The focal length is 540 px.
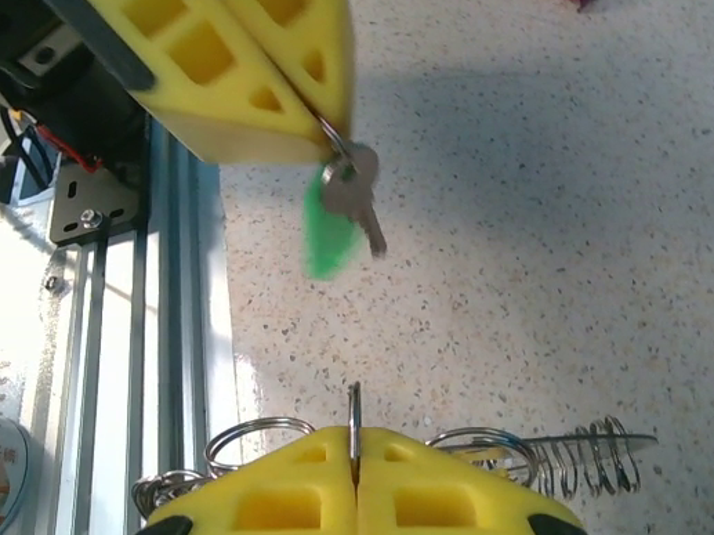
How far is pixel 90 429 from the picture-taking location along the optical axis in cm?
30.3

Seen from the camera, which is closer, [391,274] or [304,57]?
[304,57]

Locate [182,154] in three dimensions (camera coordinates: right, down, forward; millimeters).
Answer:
(-131, -85, 403)

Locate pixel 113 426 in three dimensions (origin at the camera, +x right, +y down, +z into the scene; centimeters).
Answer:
(-13.6, 8.9, 30.1)

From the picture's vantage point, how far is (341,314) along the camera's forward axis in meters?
0.304

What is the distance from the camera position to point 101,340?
1.082 feet

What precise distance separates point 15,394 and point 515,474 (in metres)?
0.289

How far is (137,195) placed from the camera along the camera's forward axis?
36.9 centimetres

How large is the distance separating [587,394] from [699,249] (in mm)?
100

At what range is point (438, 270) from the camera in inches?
11.99

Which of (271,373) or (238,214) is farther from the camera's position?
(238,214)

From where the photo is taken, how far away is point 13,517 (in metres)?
0.284

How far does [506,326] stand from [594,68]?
19.3 centimetres

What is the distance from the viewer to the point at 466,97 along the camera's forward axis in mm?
363

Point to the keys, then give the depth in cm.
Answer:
(337, 210), 12.9 cm

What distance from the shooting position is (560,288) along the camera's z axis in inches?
11.21

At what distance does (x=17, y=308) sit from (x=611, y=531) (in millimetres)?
367

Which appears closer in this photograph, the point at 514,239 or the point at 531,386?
the point at 531,386
